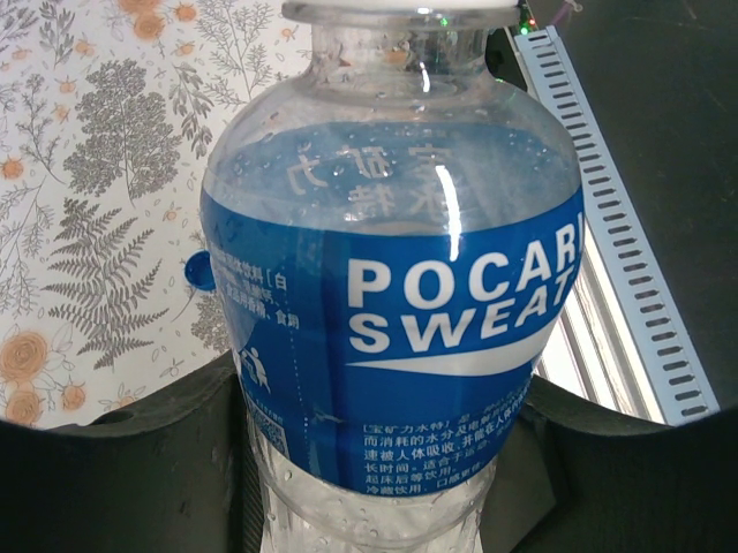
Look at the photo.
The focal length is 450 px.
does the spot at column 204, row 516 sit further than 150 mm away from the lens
No.
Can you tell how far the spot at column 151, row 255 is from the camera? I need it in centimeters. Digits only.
37.4
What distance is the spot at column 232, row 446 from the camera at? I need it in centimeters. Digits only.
9.3
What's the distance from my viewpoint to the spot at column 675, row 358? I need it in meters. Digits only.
0.330
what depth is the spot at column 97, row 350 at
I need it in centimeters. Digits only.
35.3
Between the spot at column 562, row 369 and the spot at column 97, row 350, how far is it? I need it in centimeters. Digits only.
35.7
